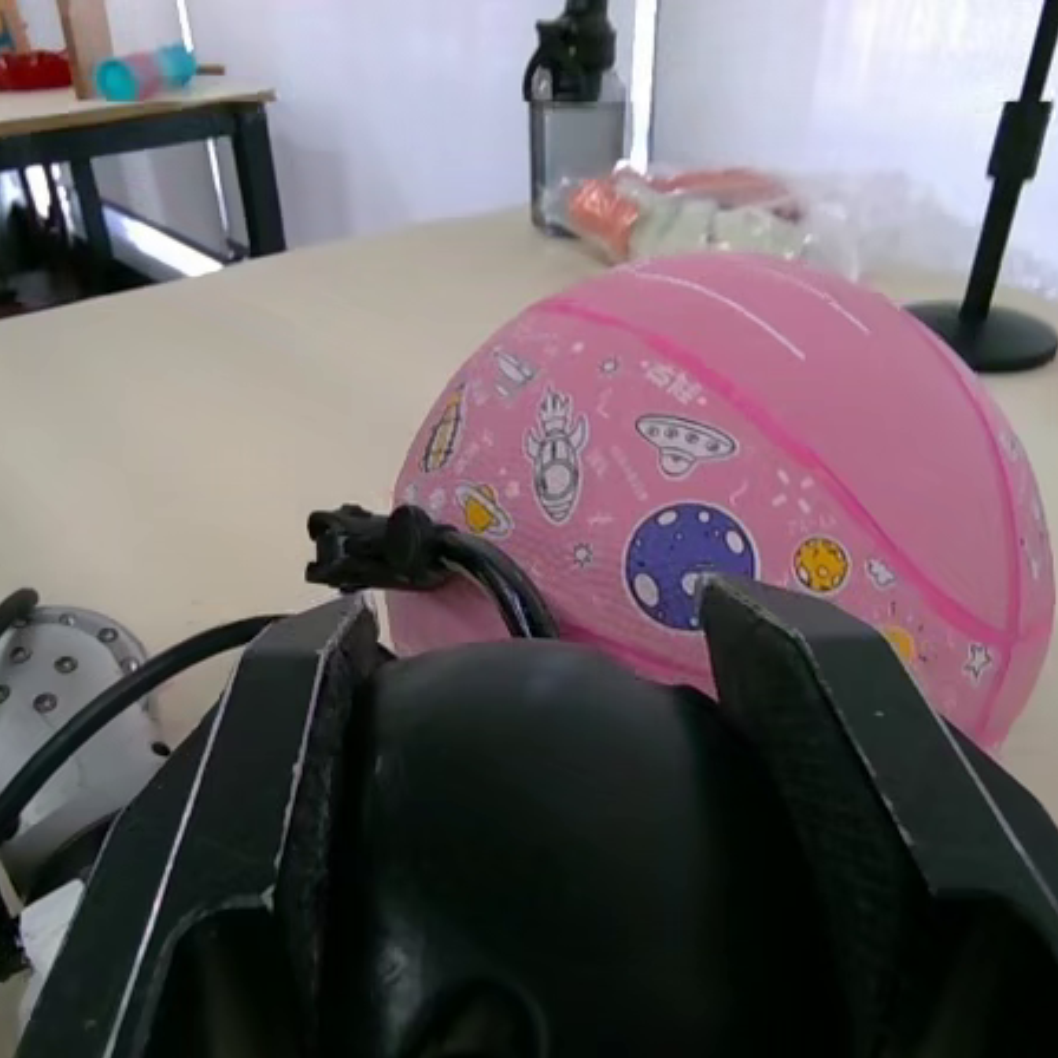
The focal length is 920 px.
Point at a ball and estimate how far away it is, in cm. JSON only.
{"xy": [686, 419], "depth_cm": 20.1}
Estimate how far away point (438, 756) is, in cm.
7.3
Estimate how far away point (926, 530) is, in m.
0.201
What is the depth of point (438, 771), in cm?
7.2
